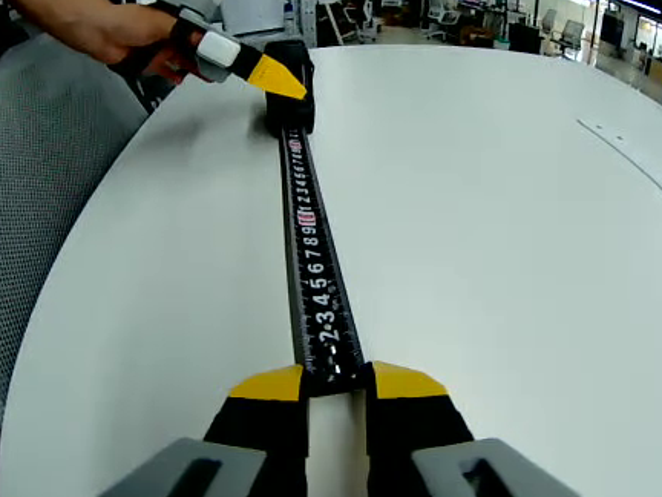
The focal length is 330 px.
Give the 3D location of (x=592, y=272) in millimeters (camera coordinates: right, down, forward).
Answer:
(163, 20, 155)

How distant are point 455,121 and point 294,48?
0.18 m

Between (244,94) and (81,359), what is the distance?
0.38 m

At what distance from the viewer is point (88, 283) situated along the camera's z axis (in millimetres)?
170

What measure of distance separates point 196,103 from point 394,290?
38.9 cm

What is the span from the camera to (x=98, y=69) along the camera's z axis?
298 mm

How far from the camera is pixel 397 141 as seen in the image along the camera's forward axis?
273mm

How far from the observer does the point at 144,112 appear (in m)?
0.39

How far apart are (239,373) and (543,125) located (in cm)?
39.0

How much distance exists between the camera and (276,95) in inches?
10.49

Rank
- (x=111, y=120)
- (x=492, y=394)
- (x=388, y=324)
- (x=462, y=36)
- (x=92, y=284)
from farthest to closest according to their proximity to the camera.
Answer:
(x=462, y=36)
(x=111, y=120)
(x=92, y=284)
(x=388, y=324)
(x=492, y=394)

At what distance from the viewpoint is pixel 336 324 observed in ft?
0.45

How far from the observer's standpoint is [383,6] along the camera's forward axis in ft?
14.83

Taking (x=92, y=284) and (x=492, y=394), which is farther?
(x=92, y=284)

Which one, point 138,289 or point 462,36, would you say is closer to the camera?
point 138,289

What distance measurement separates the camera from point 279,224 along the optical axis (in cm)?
20.2

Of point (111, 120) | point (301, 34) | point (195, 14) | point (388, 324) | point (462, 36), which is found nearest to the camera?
point (388, 324)

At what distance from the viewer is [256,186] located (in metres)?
0.23

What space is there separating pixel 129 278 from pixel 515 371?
0.22 m

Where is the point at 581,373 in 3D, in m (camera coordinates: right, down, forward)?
(0.120, 0.066, 0.114)

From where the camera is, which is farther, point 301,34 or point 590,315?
point 301,34

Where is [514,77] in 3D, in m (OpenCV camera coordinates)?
(0.325, -0.294, 0.447)

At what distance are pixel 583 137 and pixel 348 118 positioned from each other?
28.6 cm
